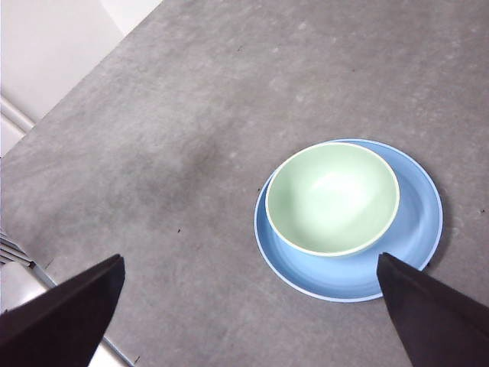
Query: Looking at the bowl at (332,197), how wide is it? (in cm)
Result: About 14.0cm, judging by the image.
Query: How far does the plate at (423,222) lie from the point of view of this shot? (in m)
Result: 0.368m, roughly.
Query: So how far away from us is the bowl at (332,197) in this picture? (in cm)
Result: Depth: 42.5cm.
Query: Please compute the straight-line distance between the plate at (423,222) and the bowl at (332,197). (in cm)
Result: Close to 10.3cm.
